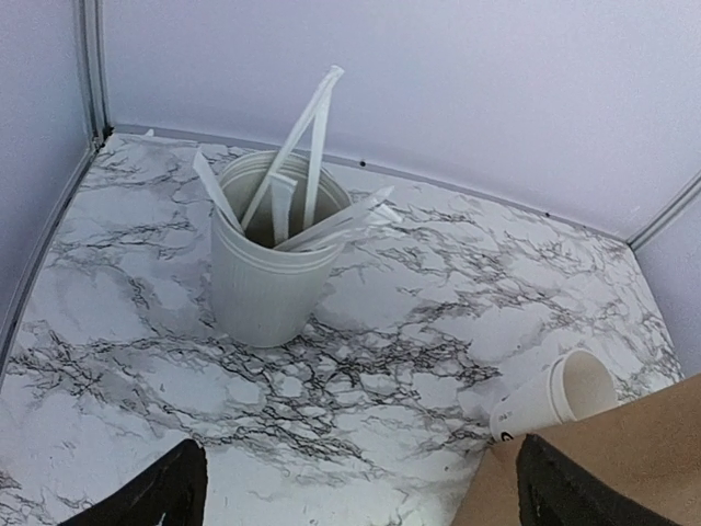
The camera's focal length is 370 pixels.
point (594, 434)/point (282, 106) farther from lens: point (282, 106)
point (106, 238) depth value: 0.353 metres
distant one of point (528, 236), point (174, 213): point (528, 236)
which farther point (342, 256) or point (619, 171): point (619, 171)
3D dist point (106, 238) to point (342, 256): 0.283 metres
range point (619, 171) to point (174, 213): 0.798 metres
